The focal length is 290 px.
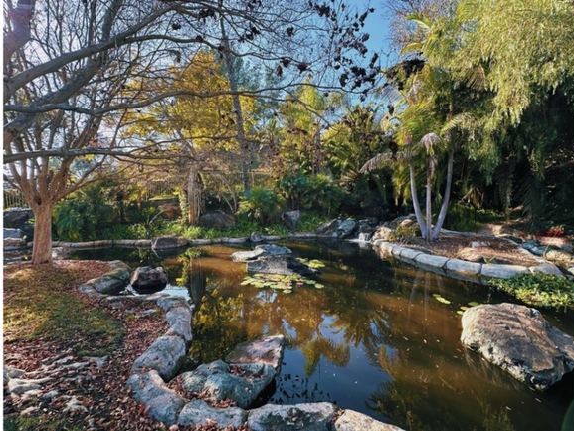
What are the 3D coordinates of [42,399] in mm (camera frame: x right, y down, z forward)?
(-1898, 1429, 2255)

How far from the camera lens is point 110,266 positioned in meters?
6.75

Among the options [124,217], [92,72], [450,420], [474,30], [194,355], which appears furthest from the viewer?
[124,217]

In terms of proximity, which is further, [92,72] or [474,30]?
[474,30]

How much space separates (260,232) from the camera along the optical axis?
12665 mm

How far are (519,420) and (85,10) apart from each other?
5692 millimetres

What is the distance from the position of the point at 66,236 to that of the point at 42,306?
29.1 ft

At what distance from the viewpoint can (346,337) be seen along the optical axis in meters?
4.00

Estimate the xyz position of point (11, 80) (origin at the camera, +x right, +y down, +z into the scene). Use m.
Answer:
(-2.17, -1.07, 2.29)

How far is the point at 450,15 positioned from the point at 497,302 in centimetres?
946

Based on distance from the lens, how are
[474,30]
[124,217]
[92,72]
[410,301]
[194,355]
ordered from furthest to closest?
[124,217]
[474,30]
[410,301]
[194,355]
[92,72]

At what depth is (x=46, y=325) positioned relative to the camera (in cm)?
361

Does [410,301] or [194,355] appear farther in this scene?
[410,301]

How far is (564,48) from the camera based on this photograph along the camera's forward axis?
560cm

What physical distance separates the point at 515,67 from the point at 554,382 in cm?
640

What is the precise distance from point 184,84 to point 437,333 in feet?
17.4

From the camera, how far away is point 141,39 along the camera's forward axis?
107 inches

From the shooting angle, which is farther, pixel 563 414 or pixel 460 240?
pixel 460 240

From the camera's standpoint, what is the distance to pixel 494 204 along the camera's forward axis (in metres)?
12.0

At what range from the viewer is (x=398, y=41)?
10.0 meters

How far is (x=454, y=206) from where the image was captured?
39.0ft

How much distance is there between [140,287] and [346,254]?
236 inches

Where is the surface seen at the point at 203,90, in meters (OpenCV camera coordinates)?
(-1.35, -2.03, 4.67)
